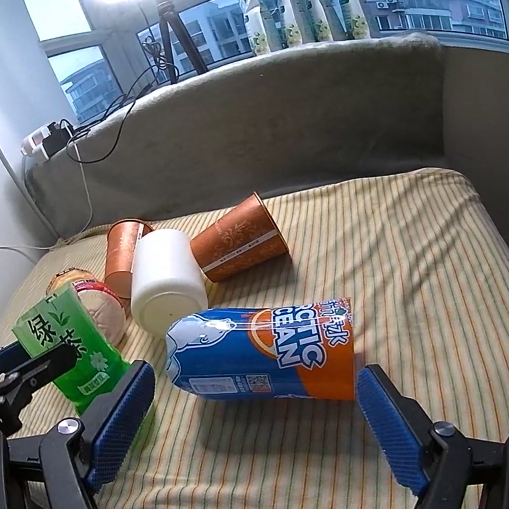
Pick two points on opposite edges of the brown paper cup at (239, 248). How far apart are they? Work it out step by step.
Real size ≈ 5.6 cm
Endpoints: (221, 217), (250, 267)
Size in pixels = √((250 − 221)² + (267 − 217)²) = 58 px
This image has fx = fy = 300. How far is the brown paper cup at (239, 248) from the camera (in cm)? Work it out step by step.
Depth = focal length × real size ÷ size in pixels = 300 × 5.6 ÷ 58 = 29.0 cm
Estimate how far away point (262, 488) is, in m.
0.158
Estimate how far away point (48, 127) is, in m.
0.468
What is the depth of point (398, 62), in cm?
27.5
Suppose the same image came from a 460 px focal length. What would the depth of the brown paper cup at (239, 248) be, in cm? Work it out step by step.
Depth = focal length × real size ÷ size in pixels = 460 × 5.6 ÷ 58 = 44.4 cm
